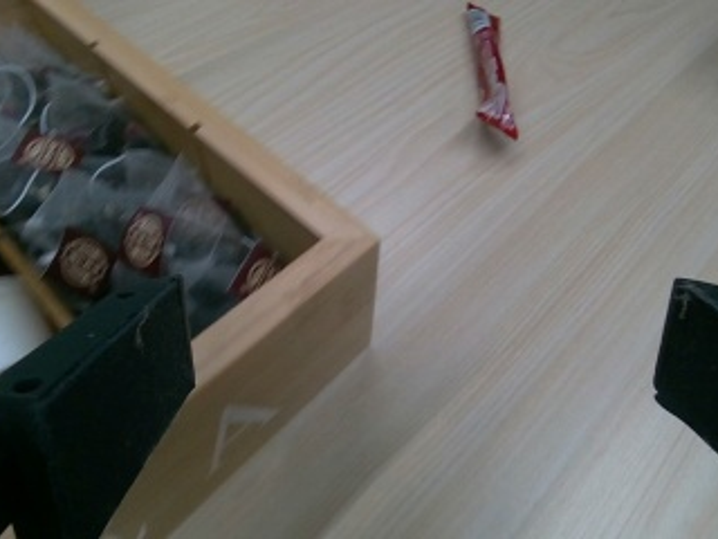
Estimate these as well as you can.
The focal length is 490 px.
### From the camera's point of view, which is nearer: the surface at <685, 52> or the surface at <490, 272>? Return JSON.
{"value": "surface at <490, 272>"}

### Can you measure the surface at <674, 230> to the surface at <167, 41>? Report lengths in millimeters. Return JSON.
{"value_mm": 334}

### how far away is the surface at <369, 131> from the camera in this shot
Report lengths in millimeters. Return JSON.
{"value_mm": 286}

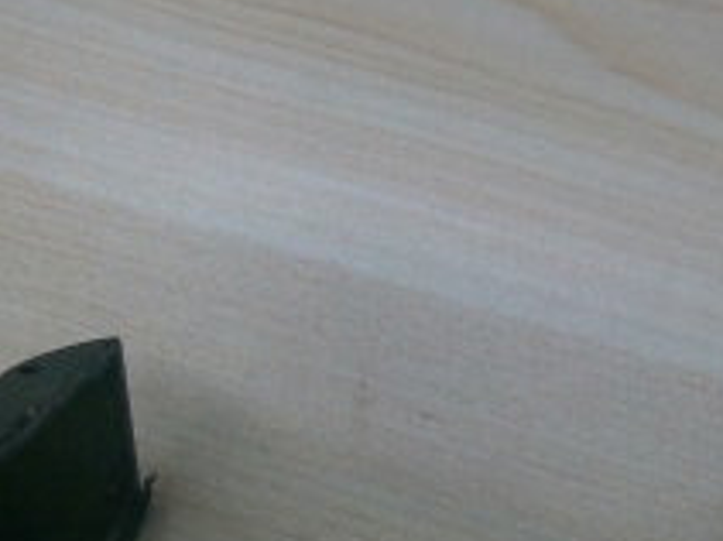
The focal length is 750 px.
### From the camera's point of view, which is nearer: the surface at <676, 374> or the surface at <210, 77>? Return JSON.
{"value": "surface at <676, 374>"}

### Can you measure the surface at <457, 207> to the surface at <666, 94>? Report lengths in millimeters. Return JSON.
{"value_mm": 45}

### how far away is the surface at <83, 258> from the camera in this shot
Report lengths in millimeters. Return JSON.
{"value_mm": 120}

